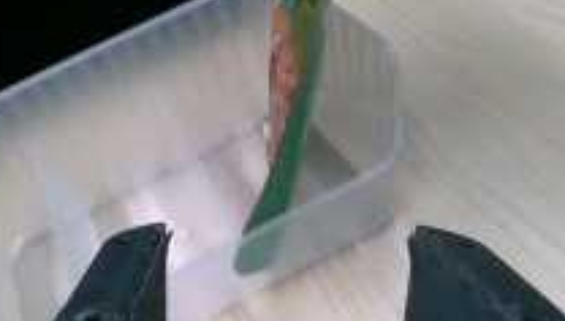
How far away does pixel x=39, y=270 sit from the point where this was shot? 34.5cm
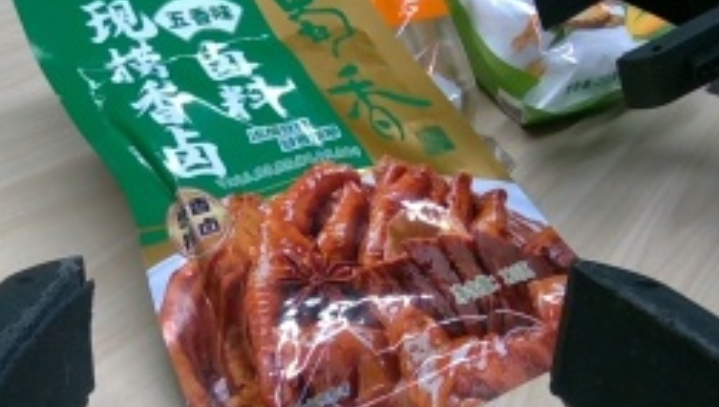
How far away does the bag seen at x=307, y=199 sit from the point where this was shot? 22.5cm
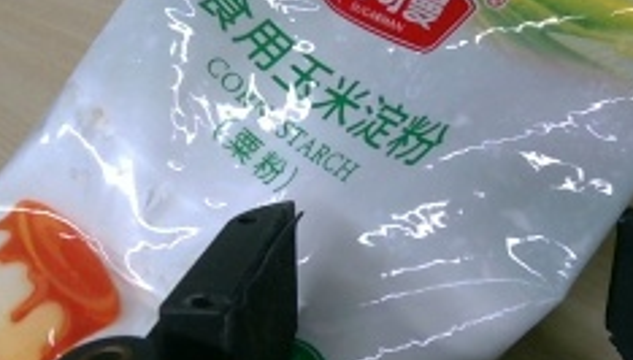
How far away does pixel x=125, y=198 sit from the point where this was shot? 13.1cm
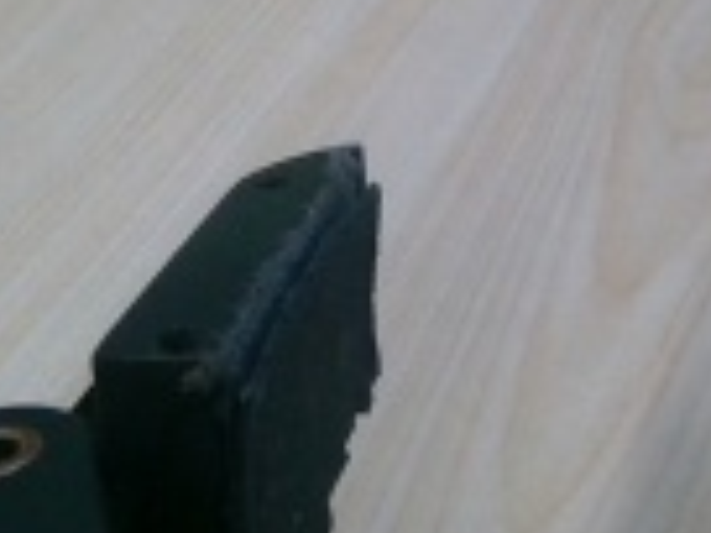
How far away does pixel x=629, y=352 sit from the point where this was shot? 17.6cm
